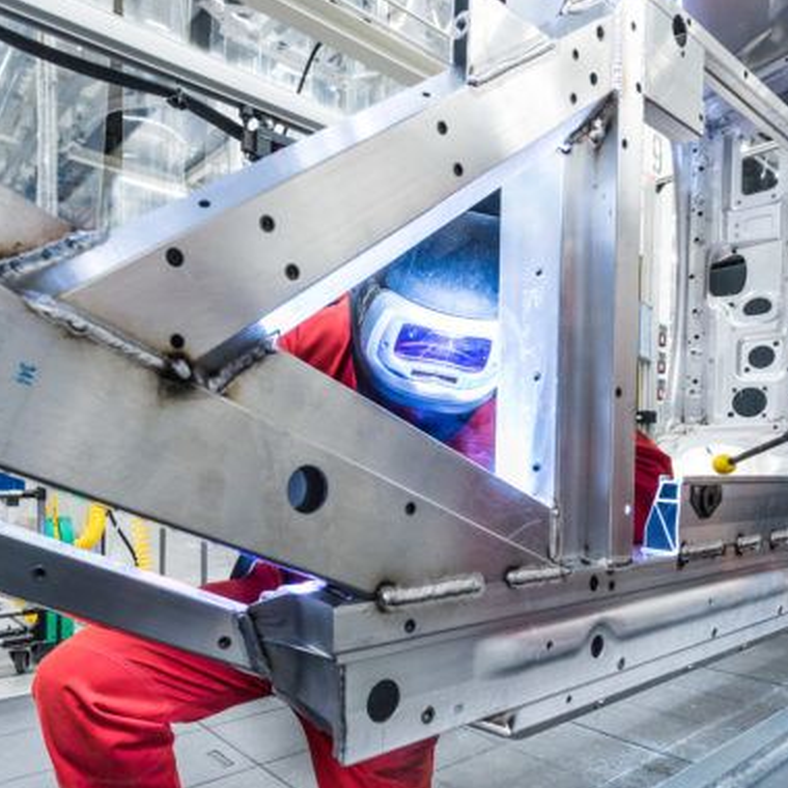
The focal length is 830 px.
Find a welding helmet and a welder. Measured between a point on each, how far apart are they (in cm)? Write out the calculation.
Welding helmet: at (436, 322), depth ≈ 101.4 cm
Welder: at (164, 685), depth ≈ 104.2 cm
Offset in the image plane ≈ 56.6 cm
Depth offset = 104.2 − 101.4 = 2.8 cm
Total distance = √(offset in the image plane² + depth offset²) = √(56.6² + 2.8²) = 56.7 cm
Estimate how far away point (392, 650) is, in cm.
82.7
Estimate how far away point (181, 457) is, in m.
0.682
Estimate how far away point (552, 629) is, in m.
0.961
